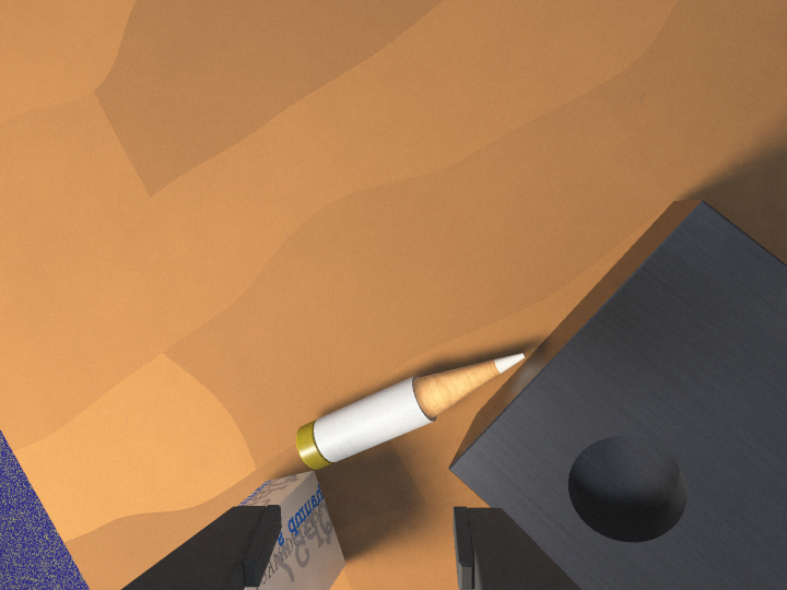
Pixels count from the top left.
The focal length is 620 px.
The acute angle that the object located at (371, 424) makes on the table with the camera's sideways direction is 28 deg.
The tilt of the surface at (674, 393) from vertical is 90 deg.
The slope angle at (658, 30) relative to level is 0 deg.
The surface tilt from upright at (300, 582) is 0 deg.
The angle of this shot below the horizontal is 71 deg.
